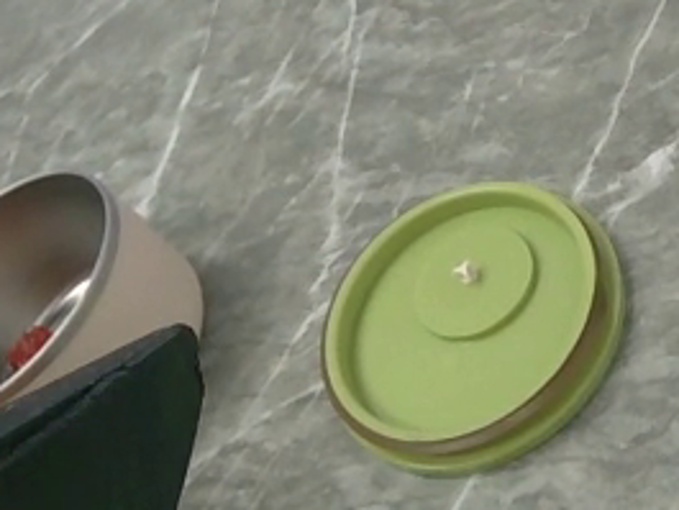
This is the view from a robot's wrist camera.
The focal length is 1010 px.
The surface at 557,495 and the surface at 124,370 sit about 21.1 cm from each other.
As for the surface at 8,211 and the surface at 531,480, the farther away is the surface at 8,211.
The photo places the surface at 557,495 at a depth of 30.8 cm.
In this image, the surface at 511,285 is behind the surface at 124,370 by roughly 21.8 cm.
Along the camera's viewing axis, the surface at 352,211 is 43.3 cm out.
The real-world distance between the surface at 8,211 and the surface at 352,211 is approximately 14.9 cm.
Looking through the camera, the surface at 144,319 is about 40.3 cm away.
